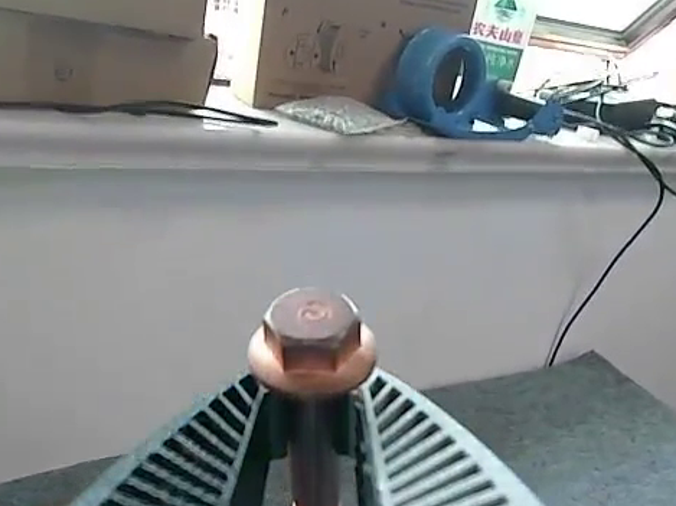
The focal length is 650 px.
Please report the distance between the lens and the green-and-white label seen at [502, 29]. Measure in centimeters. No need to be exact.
roughly 57 cm
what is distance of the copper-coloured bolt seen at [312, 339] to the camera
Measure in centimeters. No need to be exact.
roughly 11 cm
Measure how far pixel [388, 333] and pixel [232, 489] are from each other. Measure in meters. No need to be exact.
roughly 0.48 m
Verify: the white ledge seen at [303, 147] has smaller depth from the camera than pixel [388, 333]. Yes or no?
yes
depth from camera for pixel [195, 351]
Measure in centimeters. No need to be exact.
roughly 48 cm
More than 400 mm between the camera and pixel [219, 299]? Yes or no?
yes
